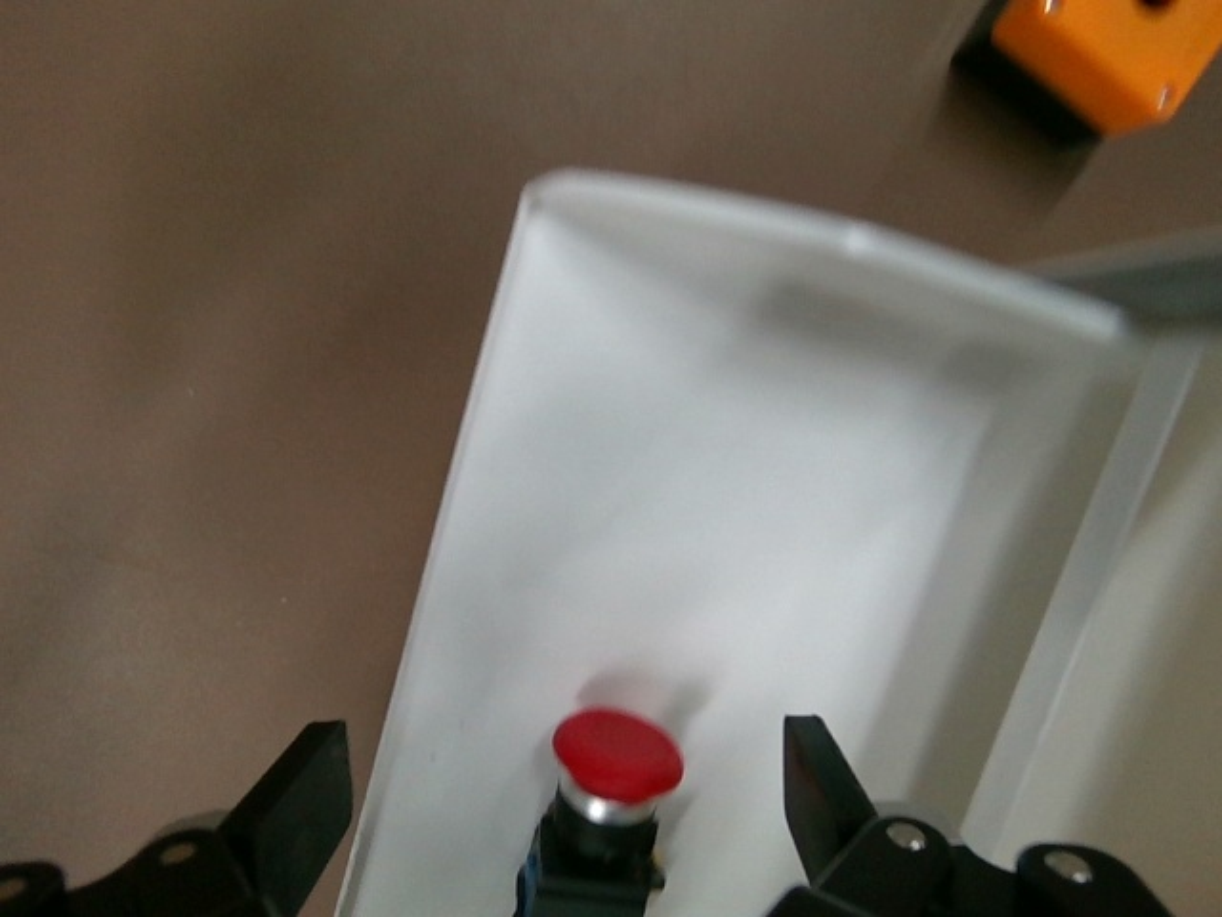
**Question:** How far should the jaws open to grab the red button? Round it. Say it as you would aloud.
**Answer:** four centimetres

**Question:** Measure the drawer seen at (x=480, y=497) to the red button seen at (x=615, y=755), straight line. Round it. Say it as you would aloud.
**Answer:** nine centimetres

